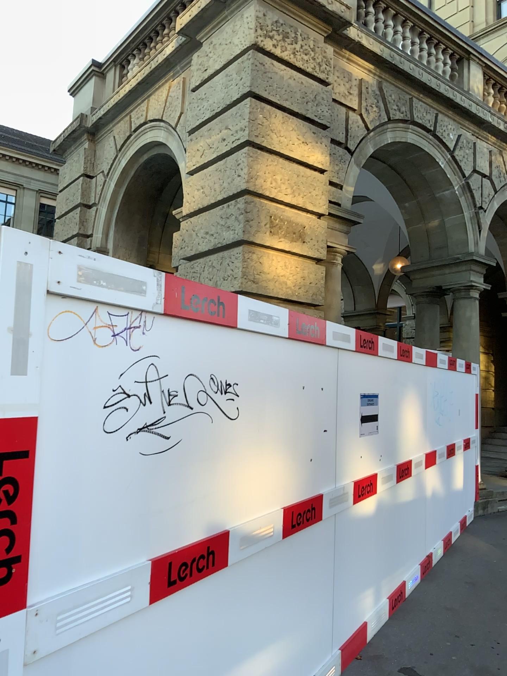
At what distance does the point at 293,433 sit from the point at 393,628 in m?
2.09

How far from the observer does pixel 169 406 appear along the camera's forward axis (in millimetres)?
2053

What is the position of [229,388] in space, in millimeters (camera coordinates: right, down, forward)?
(-98, 249, 2432)

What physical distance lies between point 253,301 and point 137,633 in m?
1.42

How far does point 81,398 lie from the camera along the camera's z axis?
170 centimetres

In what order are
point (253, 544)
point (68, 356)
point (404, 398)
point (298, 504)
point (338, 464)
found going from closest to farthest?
point (68, 356)
point (253, 544)
point (298, 504)
point (338, 464)
point (404, 398)

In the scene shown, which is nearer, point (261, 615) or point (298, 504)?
point (261, 615)

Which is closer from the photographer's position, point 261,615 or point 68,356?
point 68,356

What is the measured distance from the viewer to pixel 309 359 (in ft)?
10.2

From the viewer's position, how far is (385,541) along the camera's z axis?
4.34 meters

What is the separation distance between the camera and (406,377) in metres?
4.61

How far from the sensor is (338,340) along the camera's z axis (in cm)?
343

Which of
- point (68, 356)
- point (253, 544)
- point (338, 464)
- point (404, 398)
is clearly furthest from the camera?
point (404, 398)

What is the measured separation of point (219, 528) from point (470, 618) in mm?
2944

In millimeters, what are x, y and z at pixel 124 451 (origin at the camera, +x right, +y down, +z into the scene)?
(-421, 397, 1844)

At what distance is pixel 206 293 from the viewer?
7.47 ft

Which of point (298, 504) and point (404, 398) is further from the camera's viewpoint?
point (404, 398)

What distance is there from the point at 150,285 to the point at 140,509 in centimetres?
76

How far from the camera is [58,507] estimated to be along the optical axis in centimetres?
161

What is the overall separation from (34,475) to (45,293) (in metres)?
0.50

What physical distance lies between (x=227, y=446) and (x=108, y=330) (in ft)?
2.85

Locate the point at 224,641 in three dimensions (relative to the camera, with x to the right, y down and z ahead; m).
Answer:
(-0.12, 1.30, 2.36)

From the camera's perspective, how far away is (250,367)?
2.59 meters
